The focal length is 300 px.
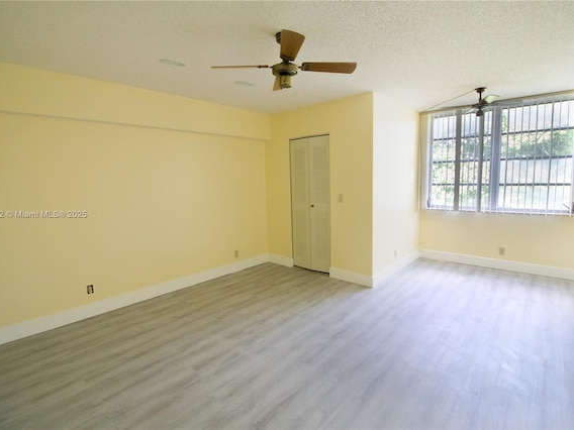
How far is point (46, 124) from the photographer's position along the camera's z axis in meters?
3.13

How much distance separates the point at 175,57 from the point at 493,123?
4697 millimetres

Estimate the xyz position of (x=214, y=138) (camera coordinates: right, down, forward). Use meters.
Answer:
(-1.16, -1.21, 4.72)

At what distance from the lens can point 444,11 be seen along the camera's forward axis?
2.12m

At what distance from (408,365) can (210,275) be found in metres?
3.17

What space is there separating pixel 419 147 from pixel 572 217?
92.7 inches

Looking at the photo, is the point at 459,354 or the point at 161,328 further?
the point at 161,328

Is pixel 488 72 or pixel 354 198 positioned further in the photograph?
pixel 354 198

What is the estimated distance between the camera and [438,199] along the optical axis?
17.9 ft

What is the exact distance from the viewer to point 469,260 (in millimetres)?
5206

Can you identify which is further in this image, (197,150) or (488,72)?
(197,150)

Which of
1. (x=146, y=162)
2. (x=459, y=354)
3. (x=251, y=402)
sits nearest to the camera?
(x=251, y=402)

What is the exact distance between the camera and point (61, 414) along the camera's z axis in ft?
6.74

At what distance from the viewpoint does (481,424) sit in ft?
6.32

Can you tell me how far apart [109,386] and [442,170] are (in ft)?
18.2

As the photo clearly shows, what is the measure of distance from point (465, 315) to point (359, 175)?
2150mm

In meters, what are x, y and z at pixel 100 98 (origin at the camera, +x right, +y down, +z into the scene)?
(-2.14, -1.33, 3.36)

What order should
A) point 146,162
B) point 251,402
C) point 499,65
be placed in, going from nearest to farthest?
point 251,402, point 499,65, point 146,162

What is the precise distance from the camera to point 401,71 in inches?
129

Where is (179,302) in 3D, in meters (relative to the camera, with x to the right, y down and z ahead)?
(-1.42, 1.15, 3.88)

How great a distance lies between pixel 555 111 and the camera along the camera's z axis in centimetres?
431

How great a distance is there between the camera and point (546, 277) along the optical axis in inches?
179

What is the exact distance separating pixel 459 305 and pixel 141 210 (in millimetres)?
4196
